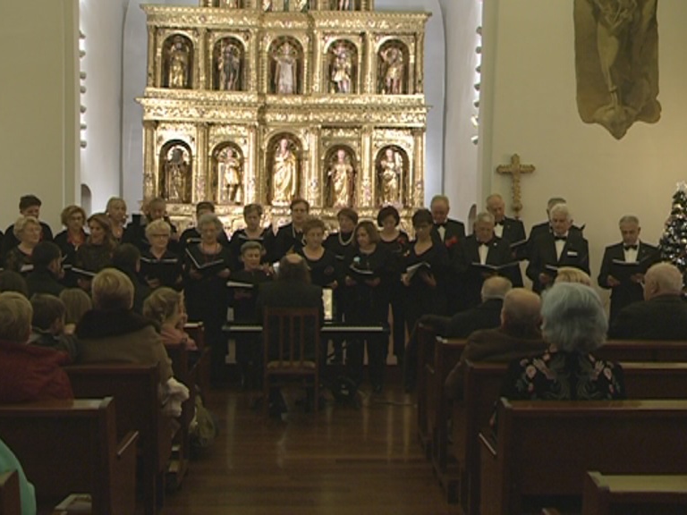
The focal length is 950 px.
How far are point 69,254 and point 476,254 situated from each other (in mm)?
3683

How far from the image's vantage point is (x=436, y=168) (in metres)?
15.4

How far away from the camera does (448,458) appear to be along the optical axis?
221 inches

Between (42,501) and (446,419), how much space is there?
2.50 meters

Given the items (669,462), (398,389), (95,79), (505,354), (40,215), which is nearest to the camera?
(669,462)

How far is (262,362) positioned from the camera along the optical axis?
767 cm

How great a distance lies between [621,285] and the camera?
364 inches

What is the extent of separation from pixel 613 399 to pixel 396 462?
2.49m

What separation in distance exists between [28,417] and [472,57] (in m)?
10.7

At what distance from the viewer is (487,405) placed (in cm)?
451

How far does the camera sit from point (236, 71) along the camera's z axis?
1518 cm

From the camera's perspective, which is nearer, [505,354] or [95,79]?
[505,354]

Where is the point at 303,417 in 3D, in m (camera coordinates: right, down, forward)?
(-0.30, 1.21, 7.14)

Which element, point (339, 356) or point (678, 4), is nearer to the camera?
point (339, 356)

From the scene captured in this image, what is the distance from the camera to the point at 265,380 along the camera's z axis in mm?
7046

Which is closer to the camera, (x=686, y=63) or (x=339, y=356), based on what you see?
(x=339, y=356)

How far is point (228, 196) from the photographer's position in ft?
49.0

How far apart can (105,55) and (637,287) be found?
861 centimetres

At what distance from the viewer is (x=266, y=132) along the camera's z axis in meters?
15.1

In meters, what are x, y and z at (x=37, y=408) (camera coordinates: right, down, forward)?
(-1.08, 0.53, 3.31)

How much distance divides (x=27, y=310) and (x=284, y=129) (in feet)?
38.5

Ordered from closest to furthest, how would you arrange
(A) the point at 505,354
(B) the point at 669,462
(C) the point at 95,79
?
(B) the point at 669,462
(A) the point at 505,354
(C) the point at 95,79

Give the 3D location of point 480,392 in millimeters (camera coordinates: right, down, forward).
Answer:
(644, 632, 4445)
